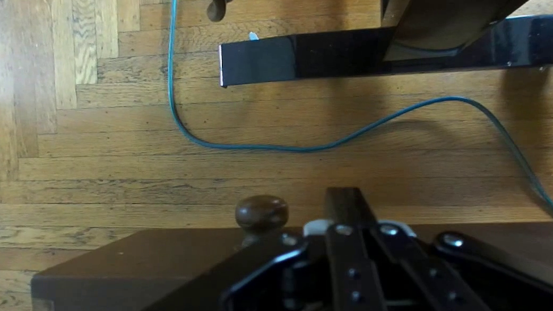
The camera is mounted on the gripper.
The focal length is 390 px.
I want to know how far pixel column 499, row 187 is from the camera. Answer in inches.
Approx. 27.6 inches
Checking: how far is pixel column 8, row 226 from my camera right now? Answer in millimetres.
Approx. 900 millimetres
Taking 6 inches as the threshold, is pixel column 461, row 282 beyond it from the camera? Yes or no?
No
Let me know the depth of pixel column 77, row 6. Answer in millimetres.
Approx. 861 millimetres
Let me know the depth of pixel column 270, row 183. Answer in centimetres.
Approx. 77.3 centimetres
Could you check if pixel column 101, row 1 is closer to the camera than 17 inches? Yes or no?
No
